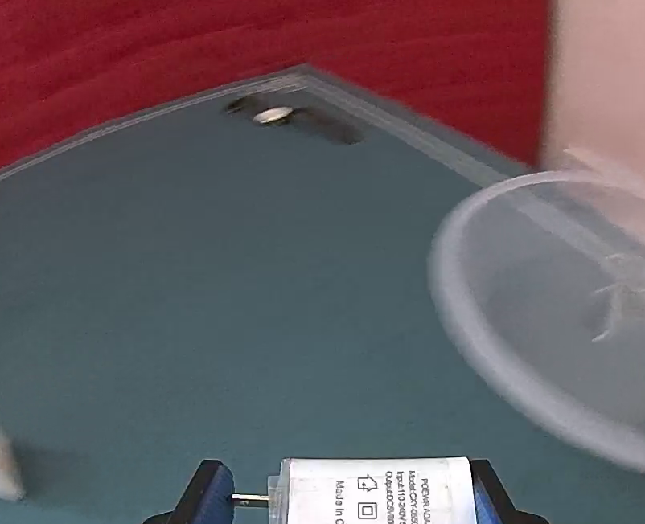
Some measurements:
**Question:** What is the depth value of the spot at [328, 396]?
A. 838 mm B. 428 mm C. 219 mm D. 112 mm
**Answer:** C

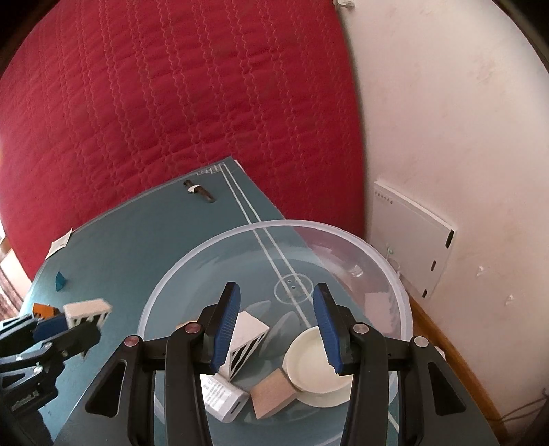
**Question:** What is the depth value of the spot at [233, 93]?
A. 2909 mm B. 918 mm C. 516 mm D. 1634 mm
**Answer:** C

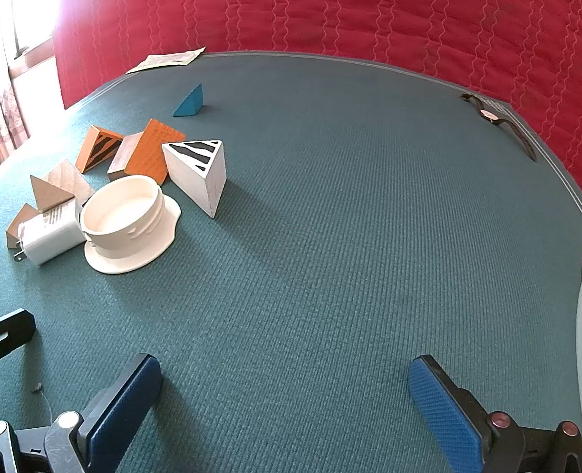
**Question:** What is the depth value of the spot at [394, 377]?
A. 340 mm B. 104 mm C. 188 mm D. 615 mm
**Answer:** B

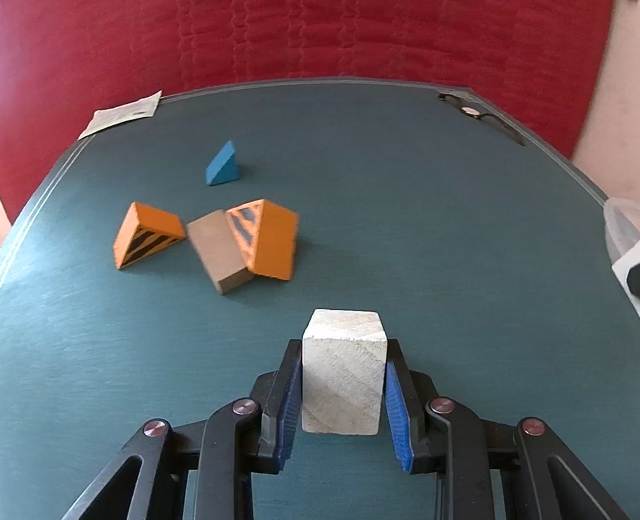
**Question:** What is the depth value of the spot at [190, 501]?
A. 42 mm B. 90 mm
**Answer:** B

